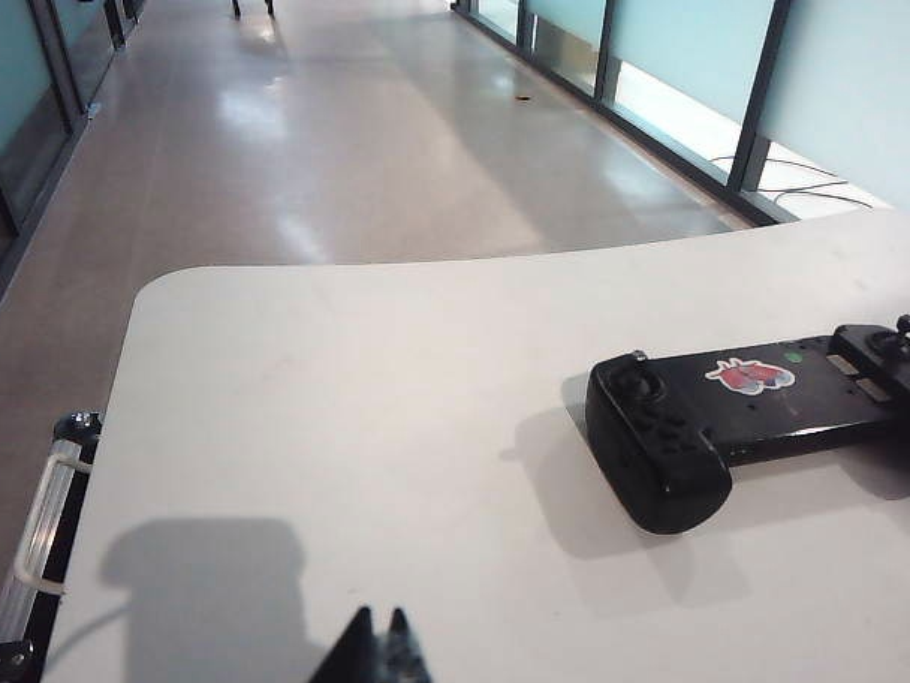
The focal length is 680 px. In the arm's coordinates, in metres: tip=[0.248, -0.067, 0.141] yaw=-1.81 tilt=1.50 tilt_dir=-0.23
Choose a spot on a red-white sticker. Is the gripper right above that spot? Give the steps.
Red-white sticker: at (749, 378)
Going straight down, the gripper lands: below the image
Error right in the image: about 0.181 m
Error up in the image: about 0.279 m
Image right, in the arm's axes = (cos(yaw), sin(yaw)) = (cos(-1.81), sin(-1.81)) = (-0.237, -0.972)
Image up, in the arm's axes = (-sin(yaw), cos(yaw)) = (0.972, -0.237)
Move = error right * image right + error up * image up = 0.181 * (-0.237, -0.972) + 0.279 * (0.972, -0.237) = (0.228, -0.242) m
Goal = tip + move = (0.248, -0.067) + (0.228, -0.242) = (0.476, -0.309) m
Length of the move = sqrt(0.228^2 + (-0.242)^2) = 0.332 m
Lined up (within 0.02 m)? 0.332 >= 0.02, so no
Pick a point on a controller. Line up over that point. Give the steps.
Controller: at (672, 420)
Going straight down, the gripper lands: below the image
Error right in the image: about 0.121 m
Error up in the image: about 0.225 m
Image right, in the arm's axes = (cos(yaw), sin(yaw)) = (cos(-1.81), sin(-1.81)) = (-0.237, -0.972)
Image up, in the arm's axes = (-sin(yaw), cos(yaw)) = (0.972, -0.237)
Move = error right * image right + error up * image up = 0.121 * (-0.237, -0.972) + 0.225 * (0.972, -0.237) = (0.190, -0.171) m
Goal = tip + move = (0.248, -0.067) + (0.190, -0.171) = (0.438, -0.238) m
Length of the move = sqrt(0.190^2 + (-0.171)^2) = 0.256 m
Already lined up (within 0.02 m)? 0.256 >= 0.02, so no
